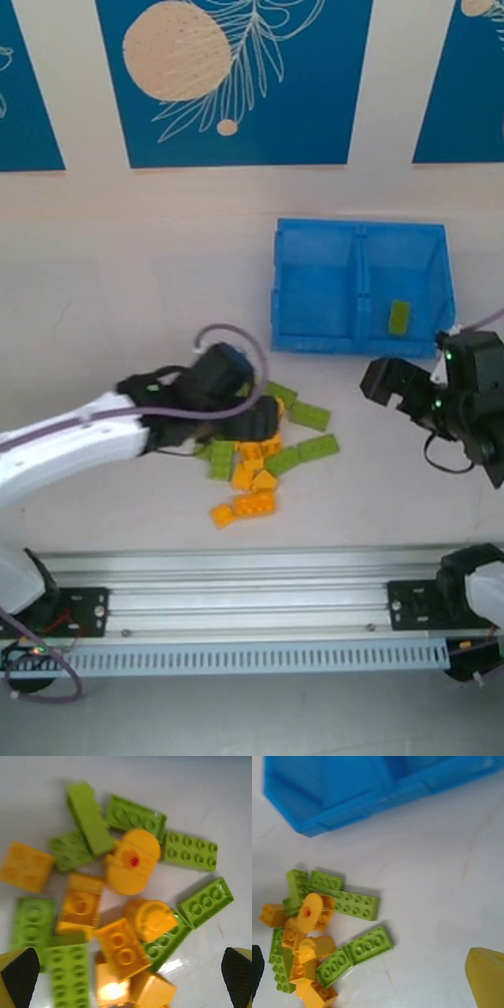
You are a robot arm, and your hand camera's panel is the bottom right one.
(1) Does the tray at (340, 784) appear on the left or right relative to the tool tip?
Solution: left
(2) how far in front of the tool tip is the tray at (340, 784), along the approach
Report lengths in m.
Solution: ~0.322 m
